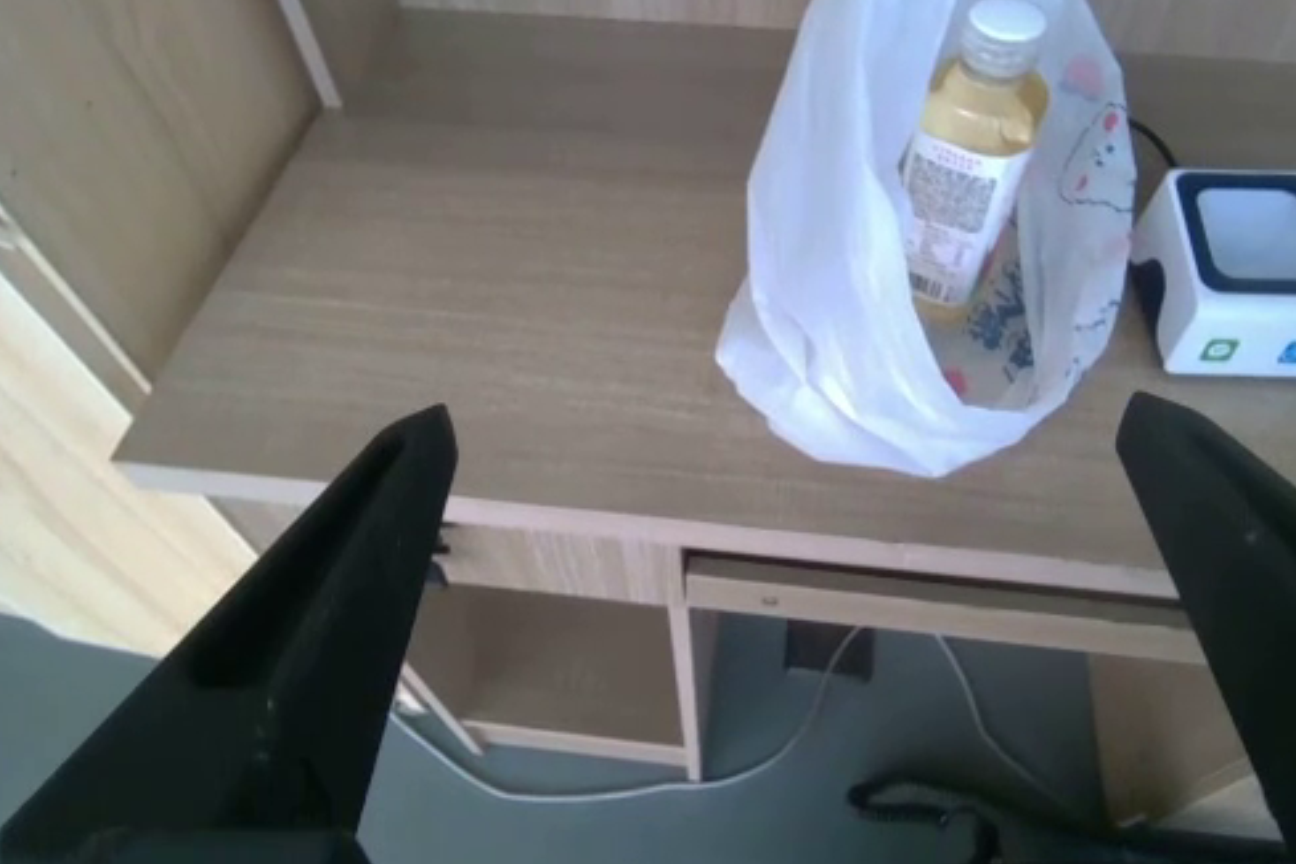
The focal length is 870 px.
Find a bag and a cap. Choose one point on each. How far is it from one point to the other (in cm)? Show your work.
Bag: at (881, 398), depth ≈ 39.5 cm
Cap: at (1005, 22), depth ≈ 39.7 cm
Difference in the image plane ≈ 18.4 cm
Depth difference = 39.7 - 39.5 = 0.2 cm
Total distance = √(difference in the image plane² + depth difference²) = √(18.4² + 0.2²) = 18.4 cm
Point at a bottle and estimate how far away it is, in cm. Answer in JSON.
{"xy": [971, 149], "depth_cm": 43.0}
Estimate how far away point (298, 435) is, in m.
0.471
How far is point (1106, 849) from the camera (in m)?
1.005
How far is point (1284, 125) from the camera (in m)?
0.642
